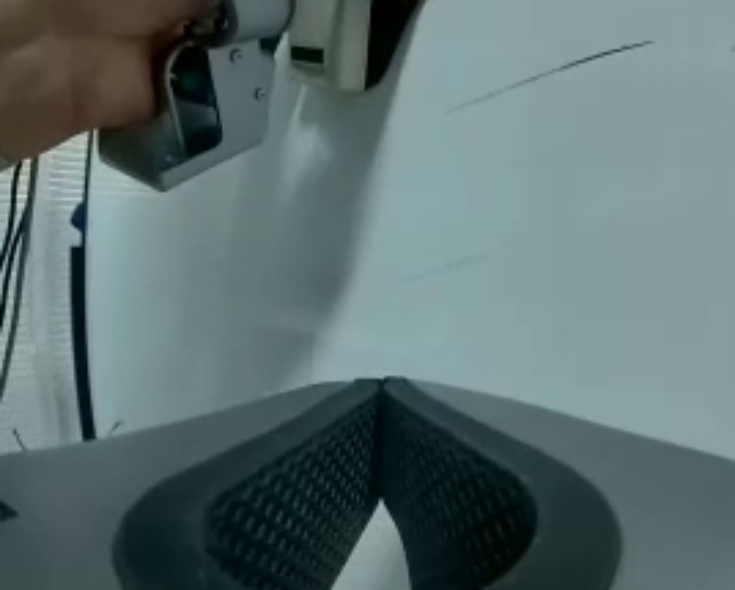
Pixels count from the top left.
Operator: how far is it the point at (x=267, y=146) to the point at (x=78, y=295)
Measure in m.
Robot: 0.514 m
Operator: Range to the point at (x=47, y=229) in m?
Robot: 0.884 m
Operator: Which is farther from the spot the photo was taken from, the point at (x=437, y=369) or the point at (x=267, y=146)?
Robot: the point at (x=267, y=146)
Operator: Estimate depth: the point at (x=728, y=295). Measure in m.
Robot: 0.134 m
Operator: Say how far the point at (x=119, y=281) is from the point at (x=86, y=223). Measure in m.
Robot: 0.169 m
